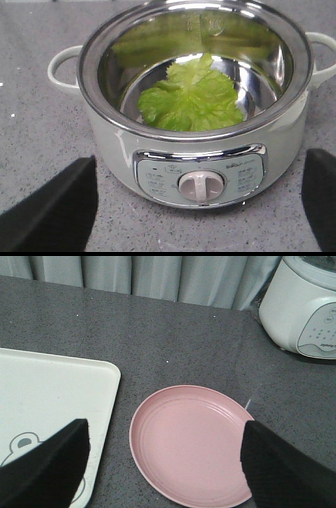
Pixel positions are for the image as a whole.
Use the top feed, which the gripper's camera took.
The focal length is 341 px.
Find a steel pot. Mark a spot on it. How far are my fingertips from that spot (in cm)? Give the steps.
Where the fingertips would meet: pixel (197, 174), depth ≈ 12.0 cm
Steel pot: pixel (200, 176), depth ≈ 28.2 cm
Forward = object depth − fingertip depth = 28.2 − 12.0 = 16.2 cm
Right of the fingertips ≈ 0.2 cm
Down from the fingertips ≈ 4.2 cm
Total distance = √(forward² + right² + down²) = √(16.2² + 0.2² + 4.2²) = 16.7 cm
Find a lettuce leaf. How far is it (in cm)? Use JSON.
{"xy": [193, 99], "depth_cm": 39.1}
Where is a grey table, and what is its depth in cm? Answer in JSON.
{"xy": [26, 118], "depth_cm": 47.9}
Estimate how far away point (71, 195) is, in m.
0.093
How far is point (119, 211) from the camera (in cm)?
37.1
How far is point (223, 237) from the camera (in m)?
0.345
